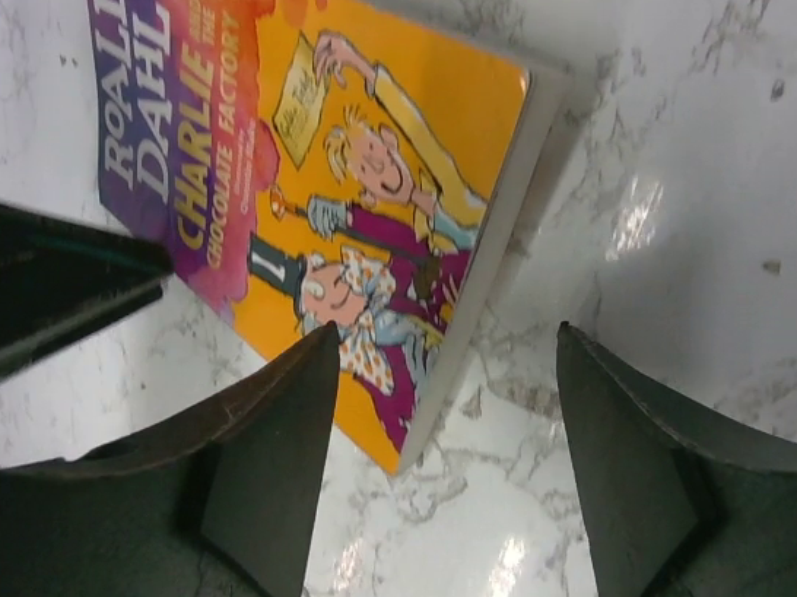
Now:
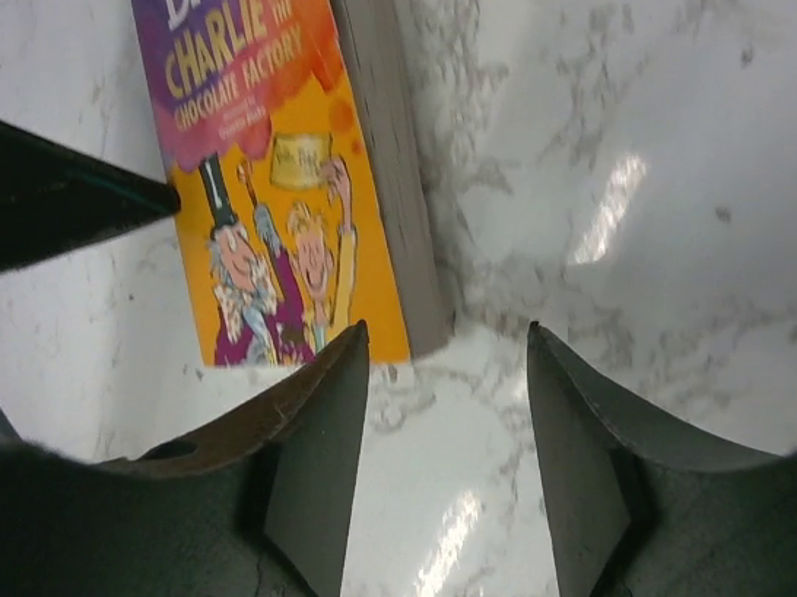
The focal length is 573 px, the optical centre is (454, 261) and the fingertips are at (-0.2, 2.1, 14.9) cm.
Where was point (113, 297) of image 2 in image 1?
[125, 386]
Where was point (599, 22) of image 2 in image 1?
[607, 69]
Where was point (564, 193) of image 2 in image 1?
[586, 251]
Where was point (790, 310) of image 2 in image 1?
out of view
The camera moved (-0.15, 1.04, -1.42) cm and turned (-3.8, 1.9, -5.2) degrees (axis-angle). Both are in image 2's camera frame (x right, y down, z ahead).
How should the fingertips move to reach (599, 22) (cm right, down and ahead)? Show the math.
Match in image 1: (607, 69)
Lens distortion: small
Corrected for the turn = (607, 69) rotated by (3.8, -1.9, 5.2) degrees = (609, 42)
Disparity in y = 42 - 22 = 20 px
Pixels from centre = 42 - 261 = -219 px
Depth = (focal length * move down - pixels from centre * move ahead) / disparity = (573 * 1.04 - (-219) * (-1.42)) / 20 = (595.92 - 310.98) / 20 = 284.94 / 20 = 14.2 cm
Right of the camera = (x - centre x) * depth / focal length = (599 - 454) * 14.2 / 573 = 3.6 cm
Down from the camera = (y - centre y) * depth / focal length = (22 - 261) * 14.2 / 573 = -5.9 cm
From the fingertips = (right, down, depth) - fingertips = (3.6, -5.9, 14.2) - (-0.2, 2.1, 14.9) = (3.8, -8.0, -0.7) cm
Between the fingers? no
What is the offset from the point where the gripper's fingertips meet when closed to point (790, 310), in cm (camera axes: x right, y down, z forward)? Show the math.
Match in image 1: out of view, so can't triangulate
Depth by eye ~ 13.5 cm
Right of the camera = (x - centre x) * depth / focal length = (790 - 454) * 13.5 / 573 = 7.9 cm
Down from the camera = (y - centre y) * depth / focal length = (310 - 261) * 13.5 / 573 = 1.2 cm
From the fingertips = (right, down, depth) - fingertips = (7.9, 1.2, 13.5) - (-0.2, 2.1, 14.9) = (8.1, -0.9, -1.4) cm
Between the fingers? no
